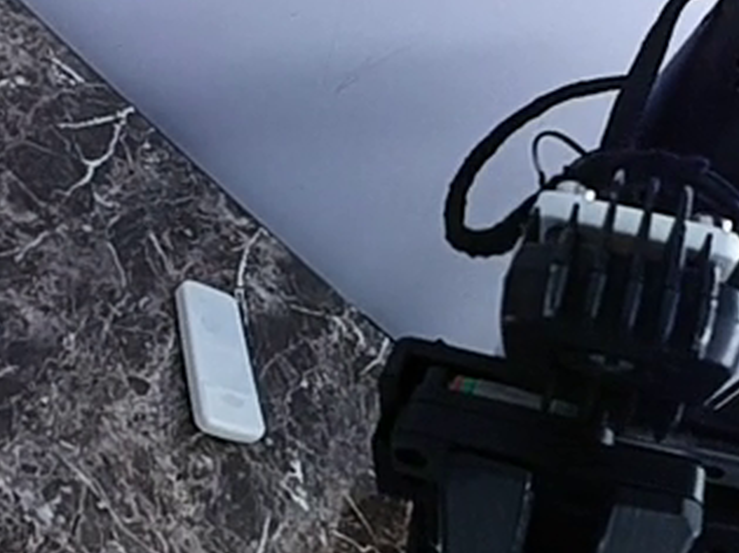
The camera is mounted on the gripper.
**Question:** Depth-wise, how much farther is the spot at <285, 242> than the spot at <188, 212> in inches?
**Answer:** Approx. 6 inches.

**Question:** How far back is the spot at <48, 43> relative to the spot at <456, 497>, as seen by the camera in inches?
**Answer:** Approx. 21 inches.

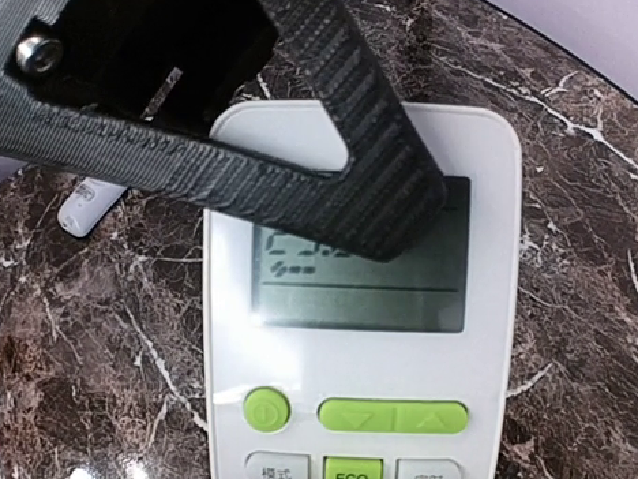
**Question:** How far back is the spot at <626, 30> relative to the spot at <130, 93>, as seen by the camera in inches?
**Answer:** Approx. 11 inches.

